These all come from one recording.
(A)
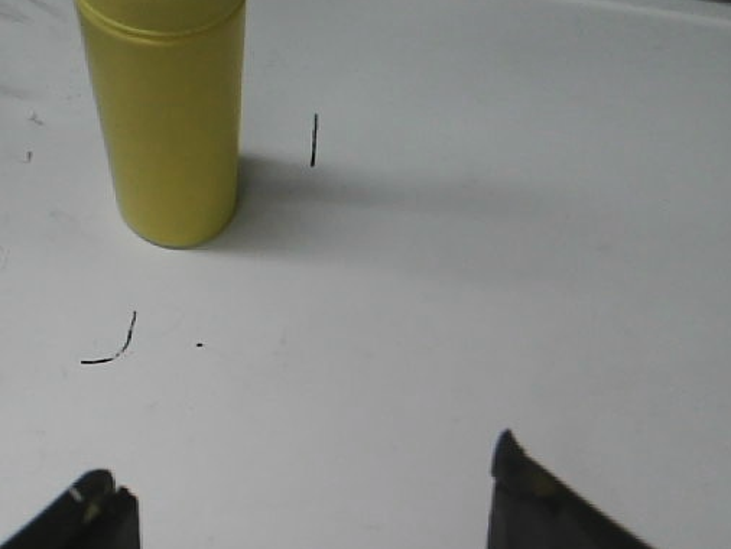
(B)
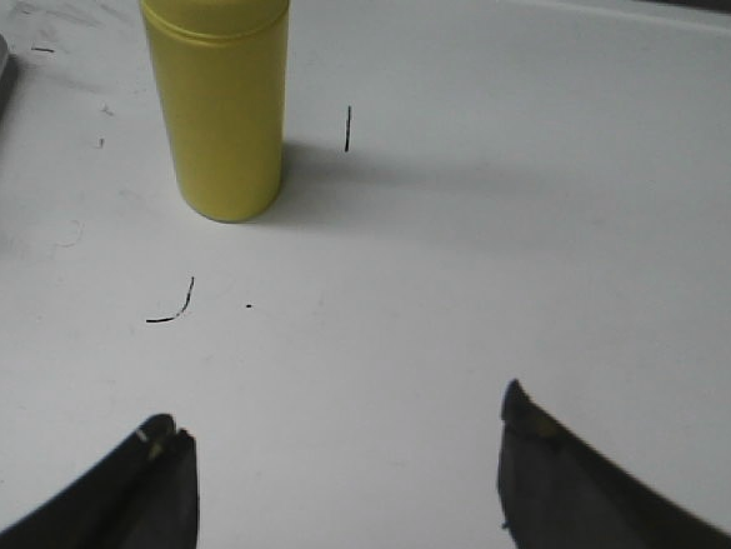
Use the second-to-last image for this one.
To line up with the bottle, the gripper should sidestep left.
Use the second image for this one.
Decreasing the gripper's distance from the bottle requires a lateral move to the left.
